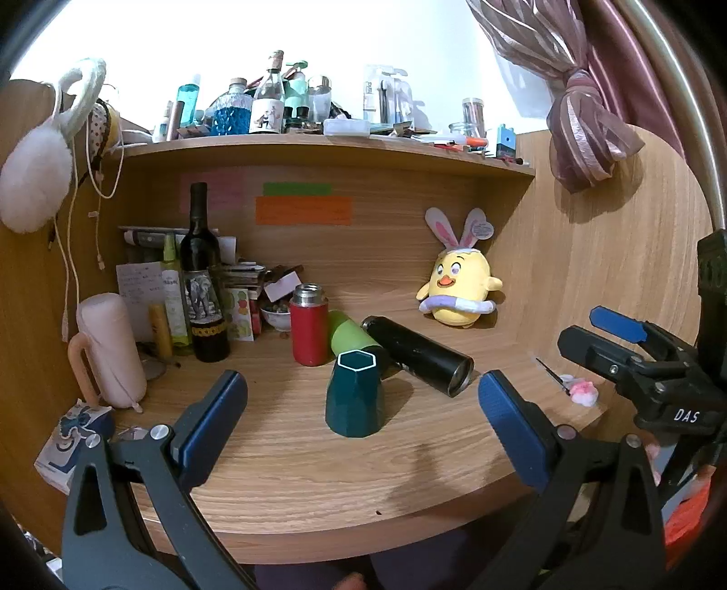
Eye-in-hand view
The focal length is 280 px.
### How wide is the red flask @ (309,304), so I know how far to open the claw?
0.058 metres

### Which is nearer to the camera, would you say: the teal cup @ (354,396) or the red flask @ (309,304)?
the teal cup

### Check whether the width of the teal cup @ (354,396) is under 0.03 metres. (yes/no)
no

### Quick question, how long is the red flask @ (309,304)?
0.134 metres

